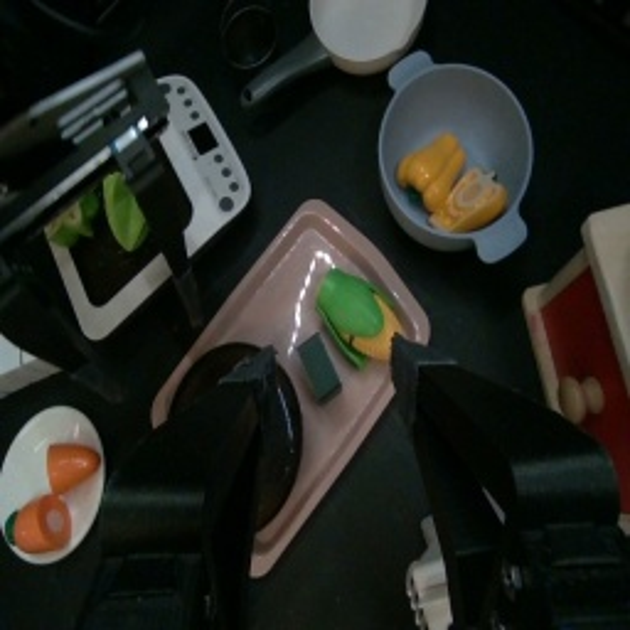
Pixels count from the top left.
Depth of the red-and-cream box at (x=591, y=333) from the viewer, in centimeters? 25.5 centimeters.
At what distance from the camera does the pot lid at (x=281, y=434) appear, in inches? 11.8 inches.
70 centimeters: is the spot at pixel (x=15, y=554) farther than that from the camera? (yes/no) No.
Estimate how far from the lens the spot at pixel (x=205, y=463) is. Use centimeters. 7.8 centimeters.
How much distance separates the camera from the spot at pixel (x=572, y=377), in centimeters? 26.3 centimeters.
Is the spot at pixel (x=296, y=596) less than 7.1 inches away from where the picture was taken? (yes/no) No.
